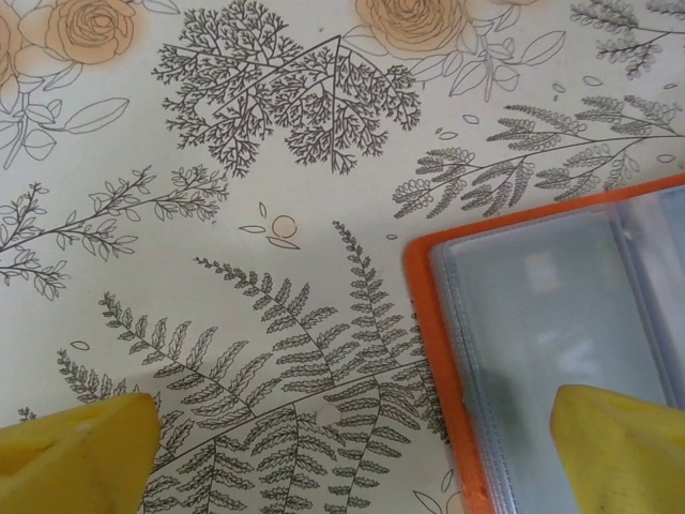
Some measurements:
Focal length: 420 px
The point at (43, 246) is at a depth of 12.2 centimeters.
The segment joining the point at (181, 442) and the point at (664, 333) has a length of 15.3 centimeters.
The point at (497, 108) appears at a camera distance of 14.1 centimeters.
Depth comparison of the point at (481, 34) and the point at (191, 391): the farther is the point at (481, 34).
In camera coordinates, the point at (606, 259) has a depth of 13.6 centimeters.
